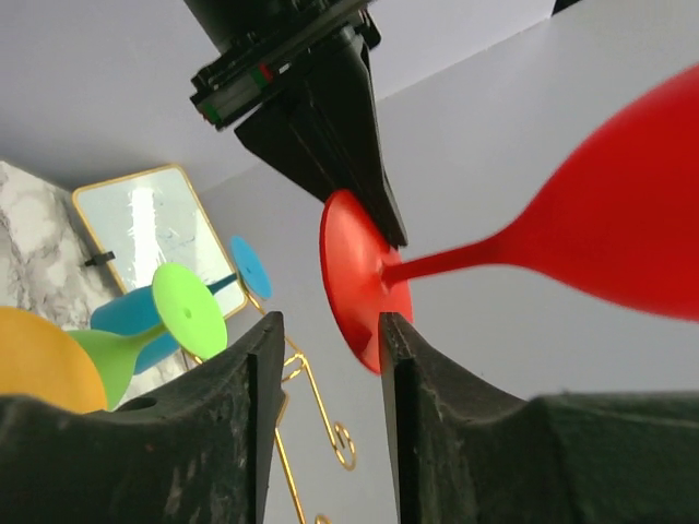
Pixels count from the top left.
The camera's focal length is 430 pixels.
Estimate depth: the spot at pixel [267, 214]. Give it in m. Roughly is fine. Approximately 0.88 m
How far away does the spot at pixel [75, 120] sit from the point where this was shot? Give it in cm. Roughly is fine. Approximately 62 cm
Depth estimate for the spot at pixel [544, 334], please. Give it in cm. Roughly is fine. Approximately 73 cm
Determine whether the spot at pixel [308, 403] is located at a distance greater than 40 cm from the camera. Yes
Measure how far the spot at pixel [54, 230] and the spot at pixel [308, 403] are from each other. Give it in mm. Approximately 493 mm
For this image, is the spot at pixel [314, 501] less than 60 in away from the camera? Yes
